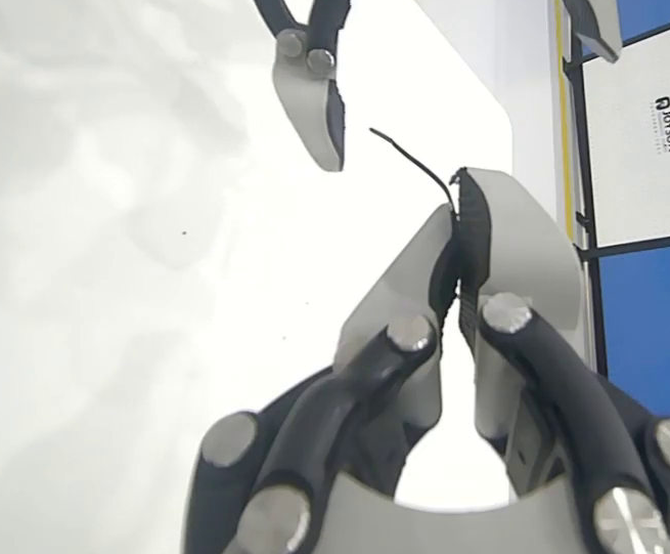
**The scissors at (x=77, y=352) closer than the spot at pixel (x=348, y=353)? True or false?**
The camera can't see the scissors from here.

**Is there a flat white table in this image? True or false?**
true

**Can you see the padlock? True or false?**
false

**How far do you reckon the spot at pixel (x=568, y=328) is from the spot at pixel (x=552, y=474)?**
3.0 centimeters

